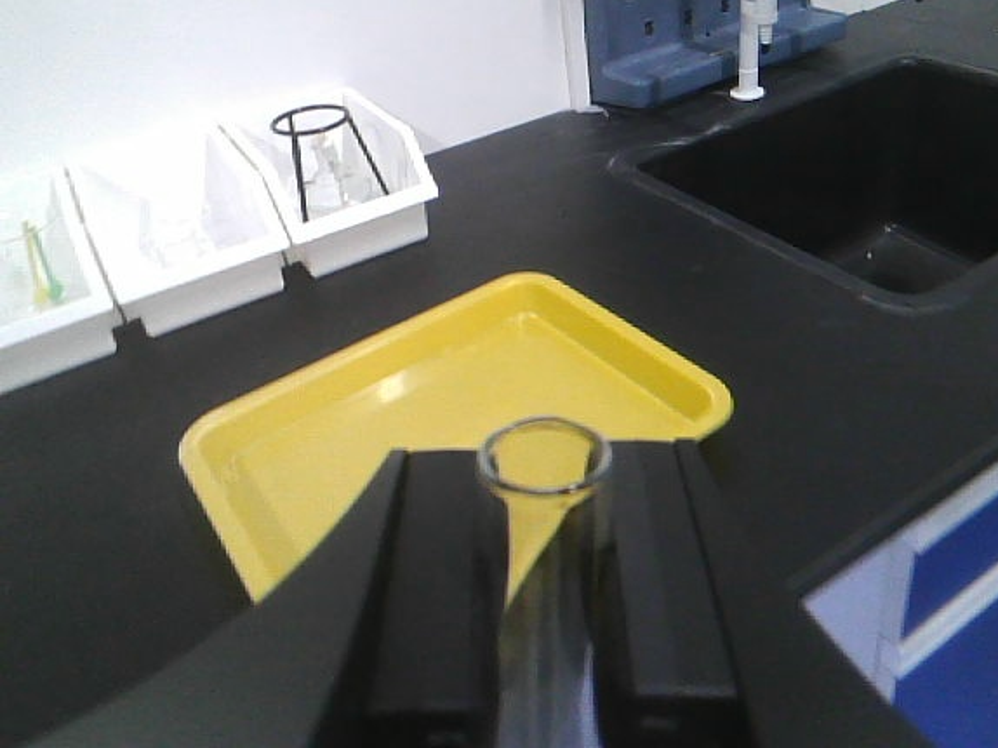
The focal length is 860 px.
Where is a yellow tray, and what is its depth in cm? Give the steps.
Pixel: (280, 460)
Edges: (203, 503), (651, 339)
Size in the image = sqrt((651 - 203)^2 + (503 - 339)^2) = 477 px
True size ≈ 33.3 cm
Distance from the camera = focal length * true size / size in the image = 860 * 33.3 / 477 = 60.0 cm
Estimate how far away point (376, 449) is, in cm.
62.8
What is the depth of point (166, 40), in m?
0.885
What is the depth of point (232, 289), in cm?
80.7
